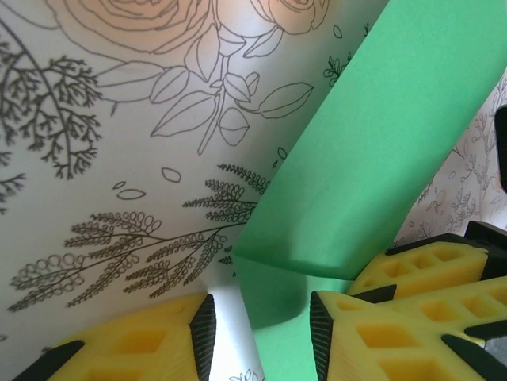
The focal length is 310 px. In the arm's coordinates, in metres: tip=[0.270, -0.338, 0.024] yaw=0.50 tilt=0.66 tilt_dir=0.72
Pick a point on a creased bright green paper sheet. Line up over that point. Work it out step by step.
Creased bright green paper sheet: at (430, 61)
Where the gripper would land: (252, 295)
Offset right in the image ≈ 0.066 m
Offset up in the image ≈ 0.070 m
Image right, in the arm's axes = (cos(yaw), sin(yaw)) = (cos(0.50), sin(0.50)) = (0.878, 0.479)
Image up, in the arm's axes = (-sin(yaw), cos(yaw)) = (-0.479, 0.878)
Move = offset right × image right + offset up × image up = 0.066 × (0.878, 0.479) + 0.070 × (-0.479, 0.878) = (0.024, 0.093) m
Goal = tip + move = (0.270, -0.338) + (0.024, 0.093) = (0.294, -0.245) m
Distance to move = √(0.024² + 0.093²) = 0.096 m
Already lined up (within 0.02 m)? 0.096 ≥ 0.02, so no
